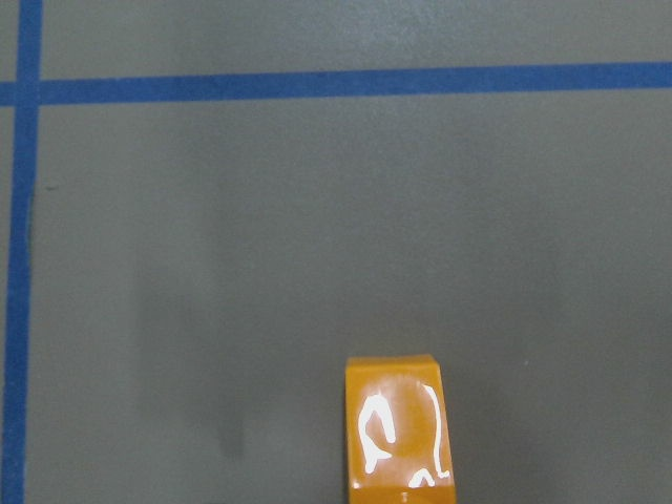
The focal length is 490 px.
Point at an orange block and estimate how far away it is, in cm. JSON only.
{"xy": [400, 462], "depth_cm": 14.5}
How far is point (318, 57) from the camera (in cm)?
18.7
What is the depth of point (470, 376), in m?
0.18
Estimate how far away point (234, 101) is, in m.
0.19
